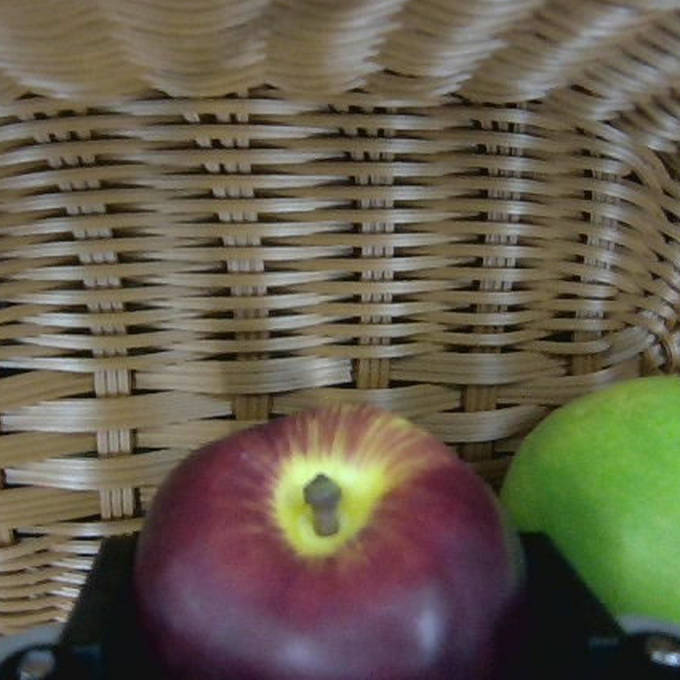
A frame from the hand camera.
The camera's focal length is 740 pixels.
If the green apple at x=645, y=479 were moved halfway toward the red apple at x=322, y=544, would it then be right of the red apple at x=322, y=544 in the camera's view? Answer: yes
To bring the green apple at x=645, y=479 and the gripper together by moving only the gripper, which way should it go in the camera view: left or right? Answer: right
